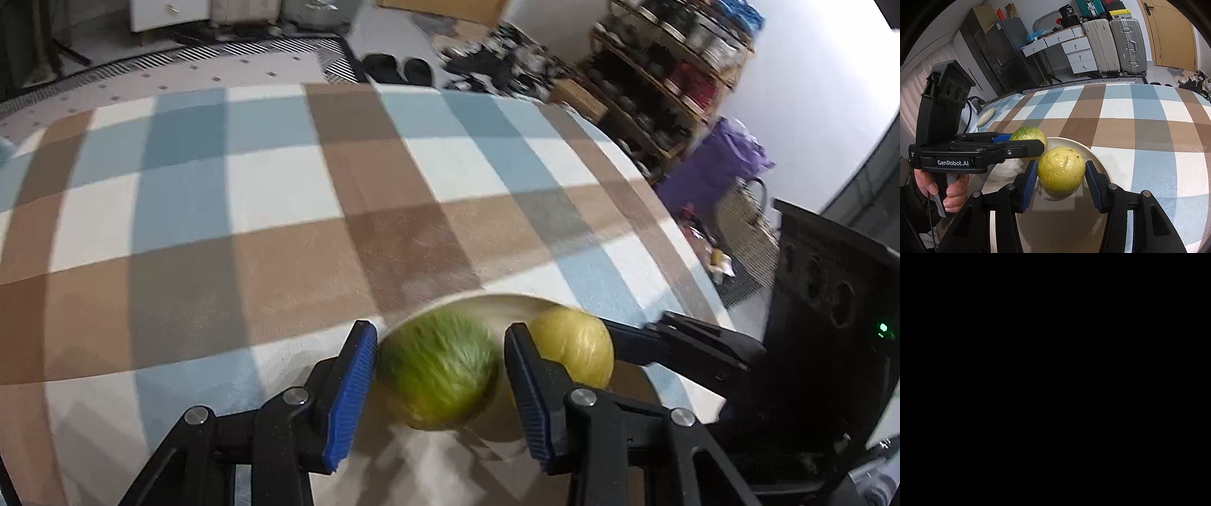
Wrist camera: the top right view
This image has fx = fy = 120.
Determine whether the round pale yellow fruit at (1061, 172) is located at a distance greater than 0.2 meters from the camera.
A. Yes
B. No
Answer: B
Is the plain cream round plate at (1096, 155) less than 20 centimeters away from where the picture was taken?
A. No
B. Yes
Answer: B
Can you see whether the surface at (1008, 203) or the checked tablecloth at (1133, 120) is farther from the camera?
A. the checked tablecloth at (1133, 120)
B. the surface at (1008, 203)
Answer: A
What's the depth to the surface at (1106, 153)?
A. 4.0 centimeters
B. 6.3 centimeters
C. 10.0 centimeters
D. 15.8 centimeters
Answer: D
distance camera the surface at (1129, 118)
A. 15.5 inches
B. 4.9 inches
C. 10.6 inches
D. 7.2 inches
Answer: D
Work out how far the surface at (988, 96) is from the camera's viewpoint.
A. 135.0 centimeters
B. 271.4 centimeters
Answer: B
